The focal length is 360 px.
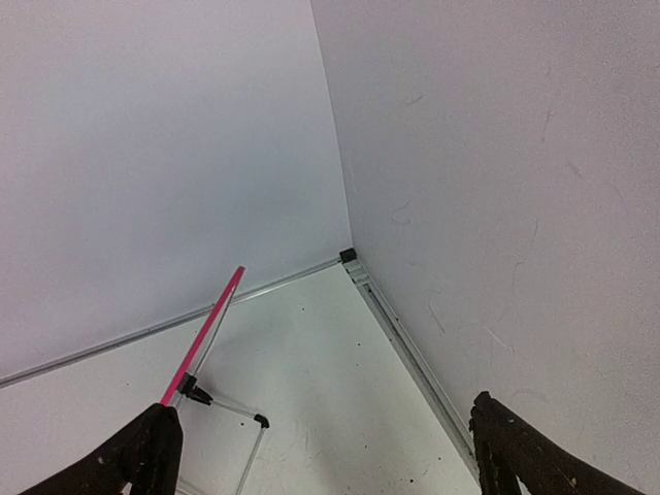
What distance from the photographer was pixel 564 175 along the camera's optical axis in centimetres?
17.1

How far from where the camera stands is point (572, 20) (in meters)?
0.12

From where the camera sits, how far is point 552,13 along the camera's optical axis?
12.8 centimetres

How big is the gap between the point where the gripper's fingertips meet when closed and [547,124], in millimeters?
193

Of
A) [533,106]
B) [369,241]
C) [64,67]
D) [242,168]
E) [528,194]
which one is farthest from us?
[369,241]

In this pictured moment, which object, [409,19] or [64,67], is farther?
[64,67]

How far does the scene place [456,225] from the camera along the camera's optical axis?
31.8cm

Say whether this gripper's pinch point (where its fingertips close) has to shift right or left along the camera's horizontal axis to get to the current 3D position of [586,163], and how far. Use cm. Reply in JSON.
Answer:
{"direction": "right", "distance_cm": 14.0}

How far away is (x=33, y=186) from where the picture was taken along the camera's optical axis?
0.43 m

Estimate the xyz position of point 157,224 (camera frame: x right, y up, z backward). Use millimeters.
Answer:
(-279, 41, -555)

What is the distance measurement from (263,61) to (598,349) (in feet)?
1.68

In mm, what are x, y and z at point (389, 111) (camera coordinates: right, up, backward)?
(72, 149, -362)

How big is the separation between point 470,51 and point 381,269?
1.368 ft

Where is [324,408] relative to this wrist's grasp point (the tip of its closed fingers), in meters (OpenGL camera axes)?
(0.000, -0.179, -0.382)

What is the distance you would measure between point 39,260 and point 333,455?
592mm

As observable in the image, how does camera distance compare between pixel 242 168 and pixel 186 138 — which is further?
pixel 242 168

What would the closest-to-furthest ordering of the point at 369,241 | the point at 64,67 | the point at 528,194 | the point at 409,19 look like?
the point at 528,194
the point at 409,19
the point at 64,67
the point at 369,241

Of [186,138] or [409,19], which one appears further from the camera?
[186,138]

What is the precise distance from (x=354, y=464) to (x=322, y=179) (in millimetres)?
453

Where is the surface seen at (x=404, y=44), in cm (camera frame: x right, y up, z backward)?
(7.3, 18.1, -27.5)

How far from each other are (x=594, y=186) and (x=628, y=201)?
0.91 inches

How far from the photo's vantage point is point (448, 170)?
29.7 centimetres

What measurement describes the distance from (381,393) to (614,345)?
36.2cm

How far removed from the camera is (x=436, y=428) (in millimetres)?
423

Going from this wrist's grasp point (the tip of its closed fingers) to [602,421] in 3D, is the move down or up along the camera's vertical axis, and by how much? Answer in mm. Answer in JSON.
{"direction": "down", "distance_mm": 72}

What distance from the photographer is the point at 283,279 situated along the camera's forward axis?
704mm

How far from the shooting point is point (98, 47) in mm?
363
